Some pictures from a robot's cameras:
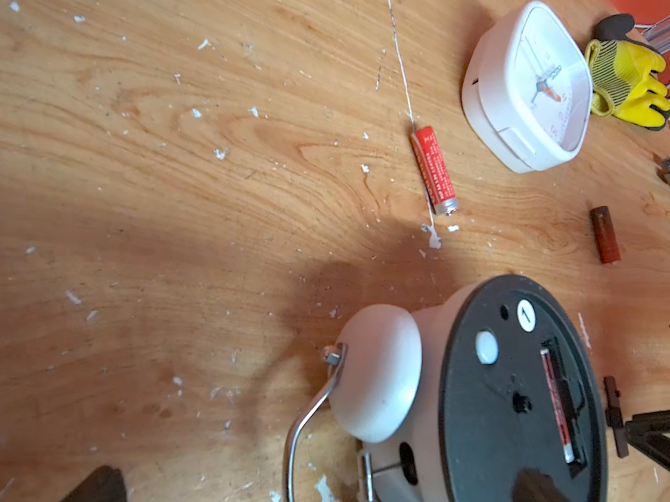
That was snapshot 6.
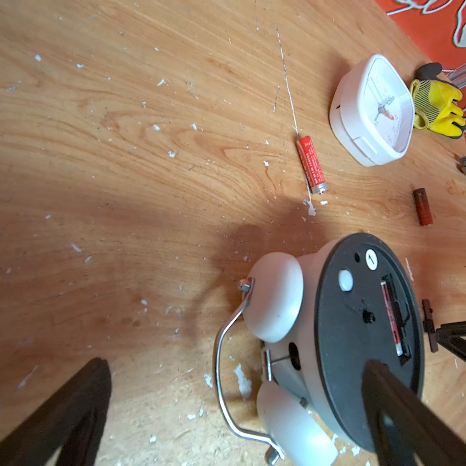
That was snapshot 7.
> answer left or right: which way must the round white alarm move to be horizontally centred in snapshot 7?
left
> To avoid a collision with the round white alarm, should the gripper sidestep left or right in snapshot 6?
left
